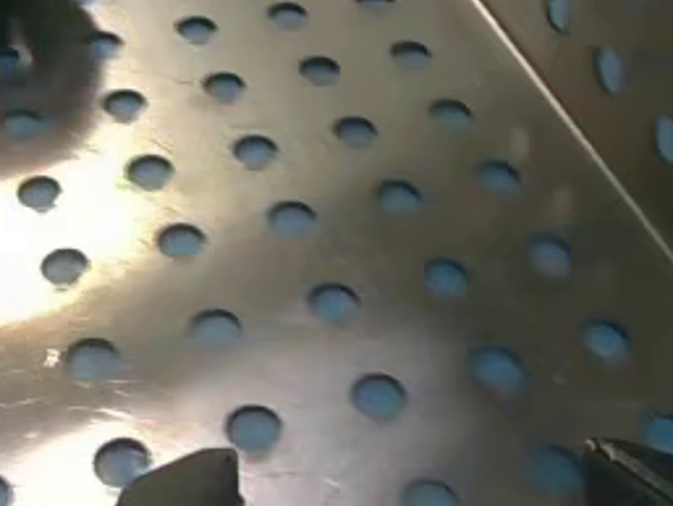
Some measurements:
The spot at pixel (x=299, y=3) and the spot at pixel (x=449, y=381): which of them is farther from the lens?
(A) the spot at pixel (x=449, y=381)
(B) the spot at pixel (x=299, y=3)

(B) the spot at pixel (x=299, y=3)

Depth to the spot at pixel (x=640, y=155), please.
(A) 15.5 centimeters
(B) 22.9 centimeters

(A) 15.5 centimeters

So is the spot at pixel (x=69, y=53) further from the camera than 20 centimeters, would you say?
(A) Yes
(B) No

(B) No

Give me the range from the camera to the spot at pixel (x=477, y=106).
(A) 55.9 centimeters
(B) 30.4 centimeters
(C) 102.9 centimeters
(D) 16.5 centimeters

(D) 16.5 centimeters

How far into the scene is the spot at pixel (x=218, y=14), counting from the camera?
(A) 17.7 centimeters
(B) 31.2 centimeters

(A) 17.7 centimeters

